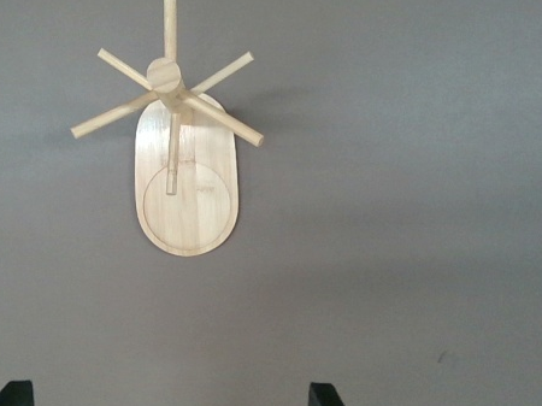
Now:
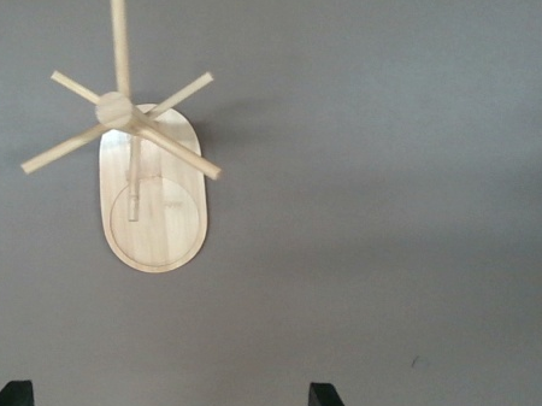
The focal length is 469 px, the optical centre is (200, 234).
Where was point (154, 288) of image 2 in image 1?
[183, 272]
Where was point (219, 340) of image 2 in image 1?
[245, 326]
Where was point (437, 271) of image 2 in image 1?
[467, 265]
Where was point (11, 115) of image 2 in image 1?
[52, 97]
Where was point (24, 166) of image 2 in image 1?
[73, 130]
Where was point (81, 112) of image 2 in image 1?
[121, 96]
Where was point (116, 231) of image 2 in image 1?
[148, 214]
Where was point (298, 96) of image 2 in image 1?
[331, 87]
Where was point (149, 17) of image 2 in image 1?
[189, 6]
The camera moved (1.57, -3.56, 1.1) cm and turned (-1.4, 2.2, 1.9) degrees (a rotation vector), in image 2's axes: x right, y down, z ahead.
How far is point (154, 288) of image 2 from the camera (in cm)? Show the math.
Match in image 1: (183, 272)
Lens distortion: small
With the camera's turn undone = (183, 272) rotated by (1.4, -2.2, -1.9) degrees = (166, 261)
Disparity in y = 261 - 288 = -27 px
Pixels from centre = 261 - 234 = 27 px
Depth = (focal length * move down - pixels from centre * move ahead) / disparity = (469 * (-3.56) - 27 * 1.1) / (-27) = (-1669.64 - 29.7) / (-27) = -1699.34 / (-27) = 62.9 cm
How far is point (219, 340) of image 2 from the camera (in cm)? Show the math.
Match in image 1: (245, 326)
Lens distortion: small
With the camera's turn undone = (245, 326) rotated by (1.4, -2.2, -1.9) degrees = (230, 313)
Disparity in y = 313 - 340 = -27 px
Pixels from centre = 313 - 234 = 79 px
Depth = (focal length * move down - pixels from centre * move ahead) / disparity = (469 * (-3.56) - 79 * 1.1) / (-27) = (-1669.64 - 86.9) / (-27) = -1756.54 / (-27) = 65.1 cm
